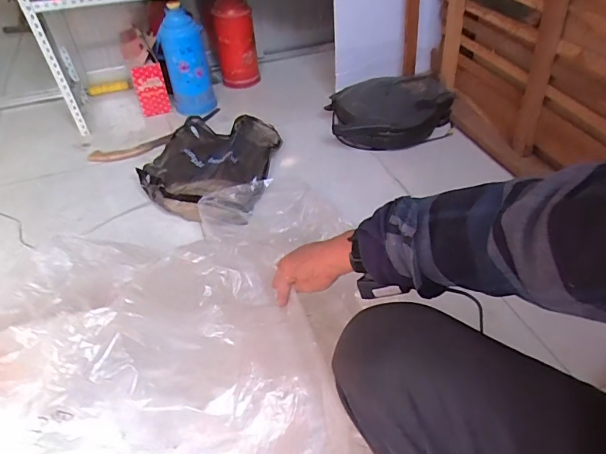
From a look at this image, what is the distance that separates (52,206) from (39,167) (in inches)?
8.06

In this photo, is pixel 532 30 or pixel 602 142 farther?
pixel 532 30

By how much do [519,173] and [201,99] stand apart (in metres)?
1.05

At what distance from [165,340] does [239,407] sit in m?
0.14

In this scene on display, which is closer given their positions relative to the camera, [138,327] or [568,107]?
[138,327]

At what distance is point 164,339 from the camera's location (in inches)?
24.48

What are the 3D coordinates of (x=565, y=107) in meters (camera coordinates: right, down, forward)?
(0.646, -0.294, 1.064)

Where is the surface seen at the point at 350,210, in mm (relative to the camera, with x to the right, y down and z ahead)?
(165, -58, 1515)

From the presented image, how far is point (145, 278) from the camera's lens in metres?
0.80

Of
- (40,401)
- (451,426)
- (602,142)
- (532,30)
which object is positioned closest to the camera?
(451,426)

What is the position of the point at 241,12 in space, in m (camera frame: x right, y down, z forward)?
(-0.208, -0.724, 1.480)

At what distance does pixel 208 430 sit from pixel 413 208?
0.39 metres

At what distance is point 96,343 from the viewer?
57.9 centimetres

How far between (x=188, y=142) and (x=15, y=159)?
54.1cm

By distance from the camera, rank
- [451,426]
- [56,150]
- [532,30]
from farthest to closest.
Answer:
1. [56,150]
2. [532,30]
3. [451,426]

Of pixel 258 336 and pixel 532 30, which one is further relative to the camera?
pixel 532 30

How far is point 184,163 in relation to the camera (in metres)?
1.28

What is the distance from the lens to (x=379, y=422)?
39.6 centimetres

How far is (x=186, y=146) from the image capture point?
1.37 m

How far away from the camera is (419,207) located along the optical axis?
455mm

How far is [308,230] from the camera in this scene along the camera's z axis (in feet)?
3.40

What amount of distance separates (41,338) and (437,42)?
1594 mm

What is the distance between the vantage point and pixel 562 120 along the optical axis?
1.10 m
